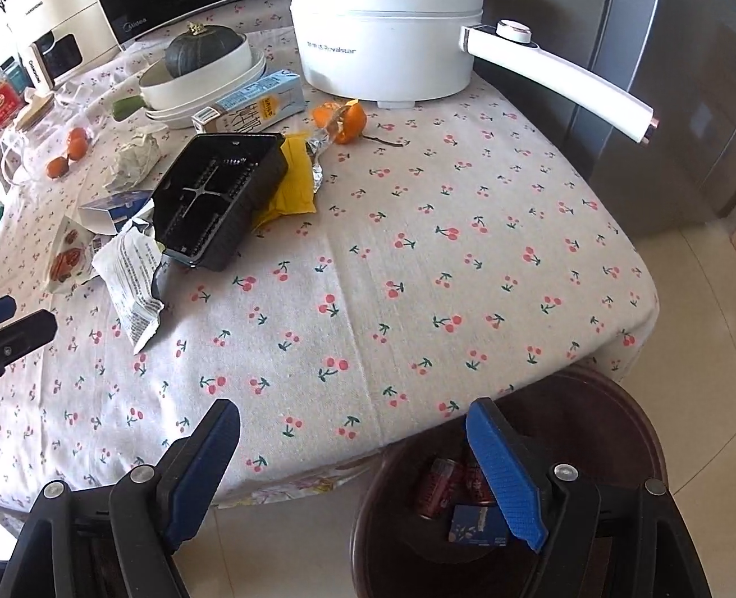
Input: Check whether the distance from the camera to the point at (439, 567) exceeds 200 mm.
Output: Yes
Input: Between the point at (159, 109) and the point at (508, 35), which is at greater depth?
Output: point at (159, 109)
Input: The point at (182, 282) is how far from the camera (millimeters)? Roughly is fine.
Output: 236
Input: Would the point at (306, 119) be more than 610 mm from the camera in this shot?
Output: No
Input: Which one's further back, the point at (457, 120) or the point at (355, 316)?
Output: point at (457, 120)
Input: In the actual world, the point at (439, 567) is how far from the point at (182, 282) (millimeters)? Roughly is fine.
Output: 459
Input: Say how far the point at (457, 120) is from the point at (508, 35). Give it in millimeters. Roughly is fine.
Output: 115
